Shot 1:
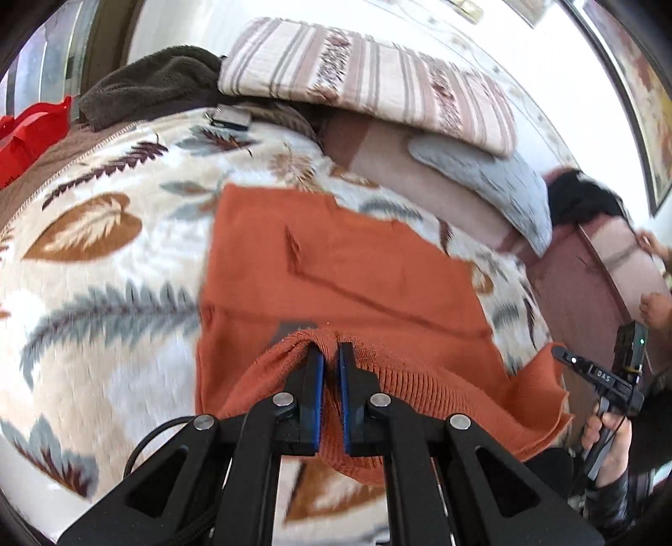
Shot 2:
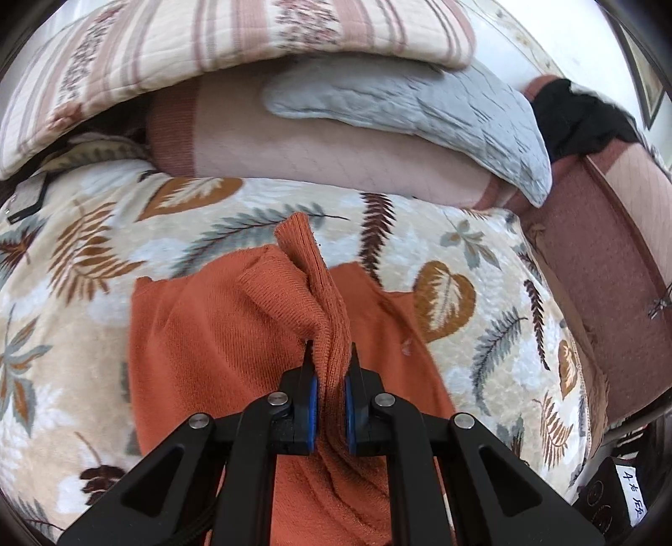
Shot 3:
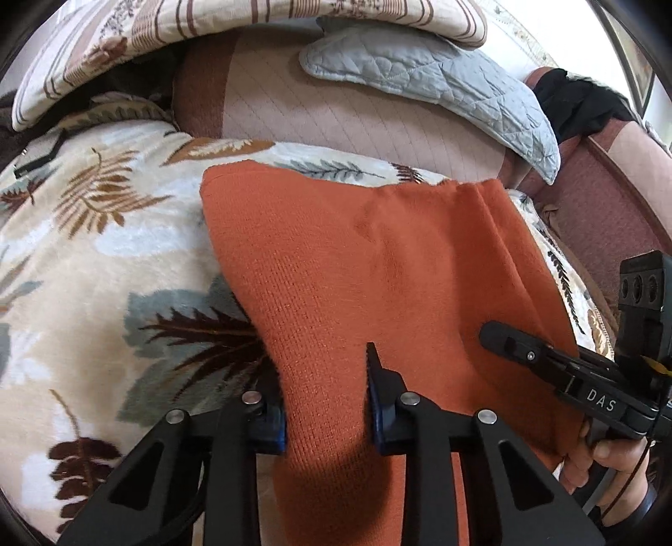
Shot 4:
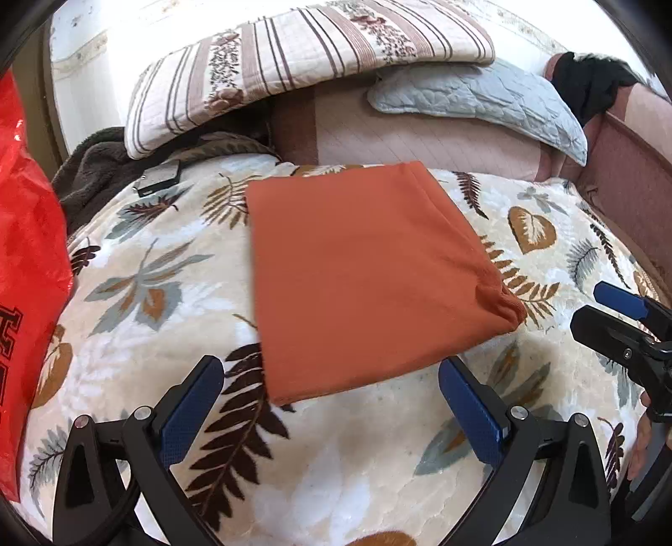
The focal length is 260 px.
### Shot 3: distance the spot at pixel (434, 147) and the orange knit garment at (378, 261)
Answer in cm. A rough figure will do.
43 centimetres.

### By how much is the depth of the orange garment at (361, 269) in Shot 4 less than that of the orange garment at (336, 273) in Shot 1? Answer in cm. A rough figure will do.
9 centimetres.

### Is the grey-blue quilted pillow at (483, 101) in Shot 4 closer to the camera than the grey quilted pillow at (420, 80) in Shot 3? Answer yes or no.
No.

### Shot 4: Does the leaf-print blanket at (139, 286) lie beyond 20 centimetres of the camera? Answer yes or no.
Yes.

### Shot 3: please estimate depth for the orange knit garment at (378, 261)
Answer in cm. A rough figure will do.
15 centimetres.

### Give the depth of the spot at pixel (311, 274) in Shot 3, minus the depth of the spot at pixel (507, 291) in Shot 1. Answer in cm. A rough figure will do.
-53 centimetres.

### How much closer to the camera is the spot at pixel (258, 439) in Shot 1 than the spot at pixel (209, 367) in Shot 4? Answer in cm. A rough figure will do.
4 centimetres.

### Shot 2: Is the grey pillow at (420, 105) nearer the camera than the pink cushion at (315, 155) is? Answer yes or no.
Yes.

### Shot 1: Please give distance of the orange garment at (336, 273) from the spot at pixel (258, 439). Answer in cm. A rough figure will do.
28 centimetres.

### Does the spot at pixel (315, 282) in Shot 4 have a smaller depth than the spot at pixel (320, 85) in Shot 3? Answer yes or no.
Yes.

